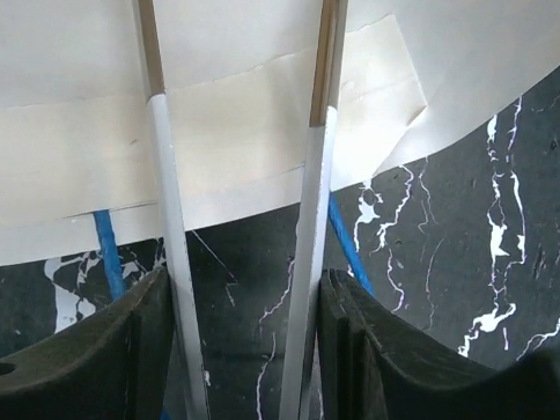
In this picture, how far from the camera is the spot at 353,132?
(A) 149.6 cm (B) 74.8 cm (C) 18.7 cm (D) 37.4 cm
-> C
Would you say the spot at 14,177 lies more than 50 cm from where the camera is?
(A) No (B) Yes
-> A
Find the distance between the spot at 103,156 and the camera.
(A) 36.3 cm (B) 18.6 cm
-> B
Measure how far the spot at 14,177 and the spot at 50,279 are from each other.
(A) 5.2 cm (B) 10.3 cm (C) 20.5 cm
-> A
